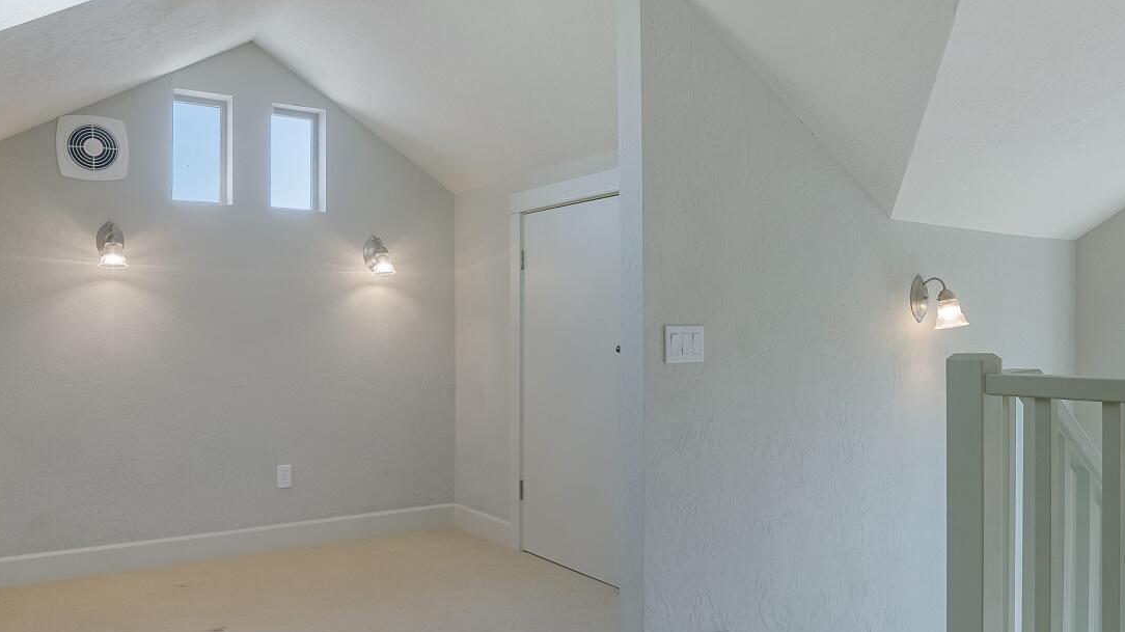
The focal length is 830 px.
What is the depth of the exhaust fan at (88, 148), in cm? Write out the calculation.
Edges: (56, 147), (128, 147)
Physical size: about 31.9 cm
Size in pixels = 128 - 56 = 72 px
Distance = focal length * physical size / size in pixels = 830 * 31.9 / 72 = 367.7 cm
